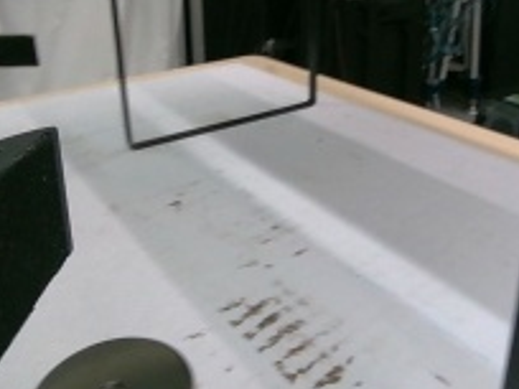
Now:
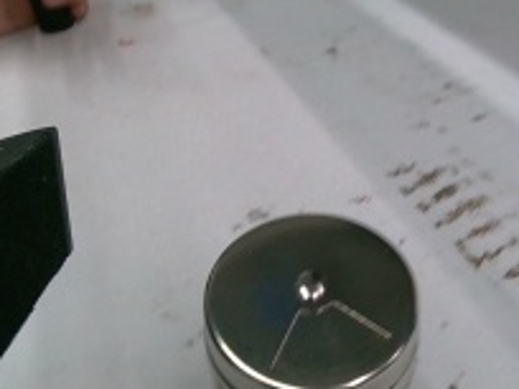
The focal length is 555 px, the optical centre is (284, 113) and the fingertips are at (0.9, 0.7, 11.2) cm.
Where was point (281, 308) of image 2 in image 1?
out of view
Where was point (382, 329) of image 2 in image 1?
out of view
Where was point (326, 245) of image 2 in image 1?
[129, 359]
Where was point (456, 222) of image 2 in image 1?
[276, 345]
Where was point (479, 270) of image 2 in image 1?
[294, 384]
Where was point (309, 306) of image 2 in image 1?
out of view
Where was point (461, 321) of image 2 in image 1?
out of view
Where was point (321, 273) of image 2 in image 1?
[124, 381]
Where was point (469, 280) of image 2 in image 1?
out of view
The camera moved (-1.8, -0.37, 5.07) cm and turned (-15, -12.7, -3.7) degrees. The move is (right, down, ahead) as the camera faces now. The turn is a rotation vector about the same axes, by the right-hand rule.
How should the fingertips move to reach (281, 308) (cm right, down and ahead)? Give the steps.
Same point in image 1: out of view, so can't triangulate
Depth by eye ≈ 10.0 cm
Right of the camera = (x - centre x) * depth / focal length = (281 - 284) * 10.0 / 555 = -0.1 cm
Down from the camera = (y - centre y) * depth / focal length = (308 - 113) * 10.0 / 555 = 3.5 cm
Offset = (right, down, depth) - fingertips = (-0.1, 3.5, 10.0) - (0.9, 0.7, 11.2) = (-1.0, 2.8, -1.2) cm
Between the fingers? no
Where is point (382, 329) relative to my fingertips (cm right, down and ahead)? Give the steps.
Same point in image 1: out of view, so can't triangulate
Depth by eye ≈ 9.6 cm
Right of the camera = (x - centre x) * depth / focal length = (382 - 284) * 9.6 / 555 = 1.7 cm
Down from the camera = (y - centre y) * depth / focal length = (329 - 113) * 9.6 / 555 = 3.7 cm
Offset = (right, down, depth) - fingertips = (1.7, 3.7, 9.6) - (0.9, 0.7, 11.2) = (0.8, 3.0, -1.6) cm
Between the fingers? no
